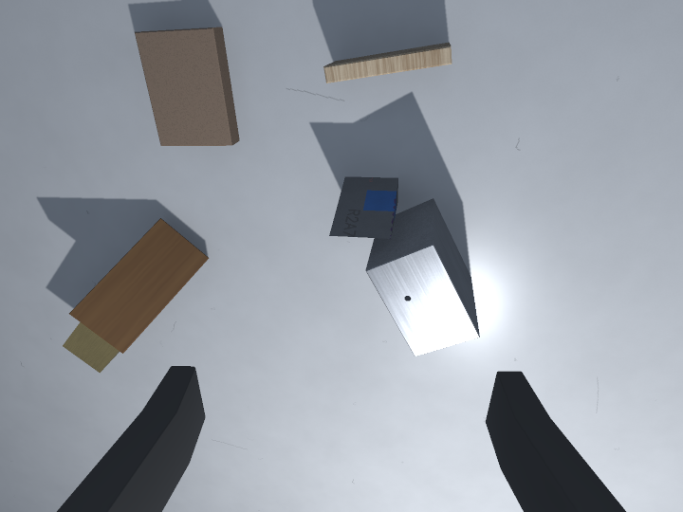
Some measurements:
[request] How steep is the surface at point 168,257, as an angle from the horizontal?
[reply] 42 deg
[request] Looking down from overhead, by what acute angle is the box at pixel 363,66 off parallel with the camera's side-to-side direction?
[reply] 9 deg
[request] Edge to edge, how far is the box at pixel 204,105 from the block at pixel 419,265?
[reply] 123 millimetres
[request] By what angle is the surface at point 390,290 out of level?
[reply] 0 deg
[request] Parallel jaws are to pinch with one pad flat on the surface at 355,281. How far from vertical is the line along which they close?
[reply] 0 deg
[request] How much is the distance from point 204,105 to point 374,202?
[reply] 138 millimetres
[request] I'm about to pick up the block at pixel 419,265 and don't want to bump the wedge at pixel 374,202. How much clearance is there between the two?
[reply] 8 millimetres
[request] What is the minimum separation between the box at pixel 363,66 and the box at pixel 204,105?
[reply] 77 millimetres
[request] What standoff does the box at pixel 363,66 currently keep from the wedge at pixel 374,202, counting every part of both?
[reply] 71 millimetres
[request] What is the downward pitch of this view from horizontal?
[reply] 61 deg
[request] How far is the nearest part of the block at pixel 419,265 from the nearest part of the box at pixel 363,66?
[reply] 94 millimetres
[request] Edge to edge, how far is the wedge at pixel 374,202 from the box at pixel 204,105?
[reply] 84 millimetres
